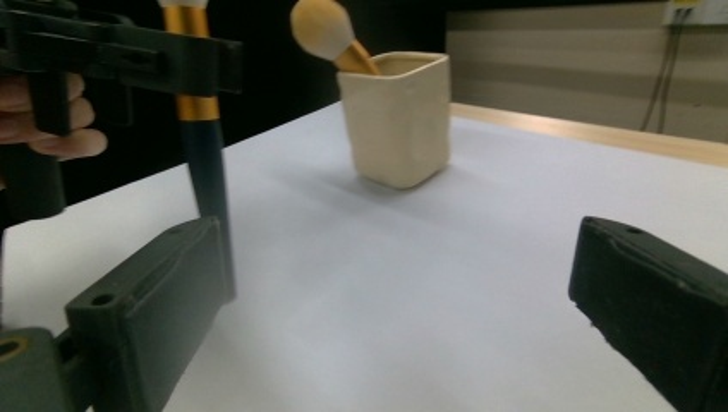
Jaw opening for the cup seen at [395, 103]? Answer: 9.5 centimetres.
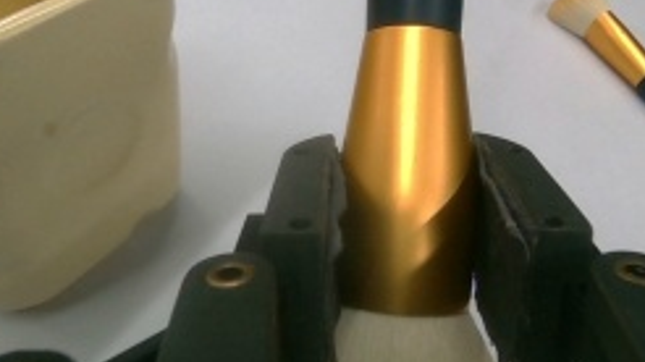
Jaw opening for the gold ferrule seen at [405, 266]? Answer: 1.9 centimetres.
